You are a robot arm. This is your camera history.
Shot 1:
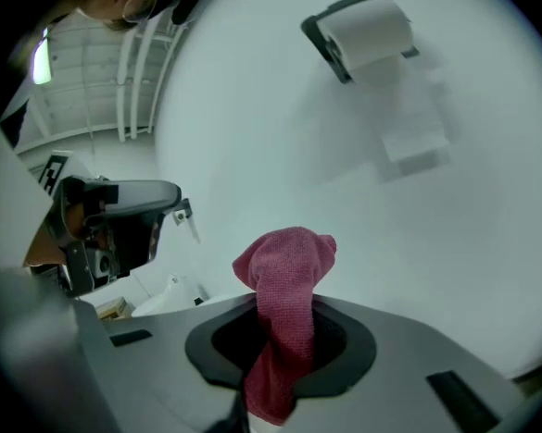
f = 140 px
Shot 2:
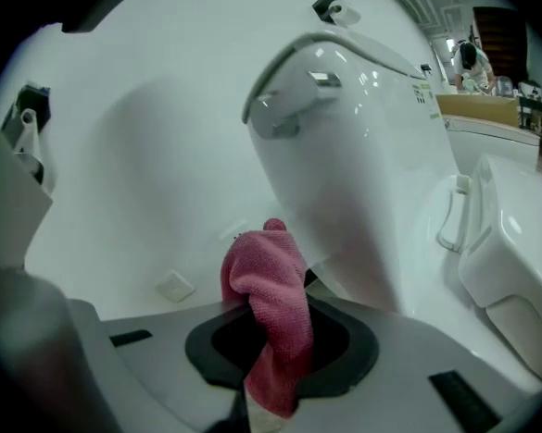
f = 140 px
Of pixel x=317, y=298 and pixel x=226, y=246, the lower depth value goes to pixel x=317, y=298.
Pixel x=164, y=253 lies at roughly 31.7 centimetres from the camera.
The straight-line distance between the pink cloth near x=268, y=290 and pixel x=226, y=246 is 32.4 centimetres.
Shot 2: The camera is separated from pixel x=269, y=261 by 9.0 centimetres.
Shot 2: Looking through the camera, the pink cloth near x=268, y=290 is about 7.8 centimetres away.
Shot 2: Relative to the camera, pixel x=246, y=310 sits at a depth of 7.2 centimetres.
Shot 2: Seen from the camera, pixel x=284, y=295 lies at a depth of 7.6 centimetres.
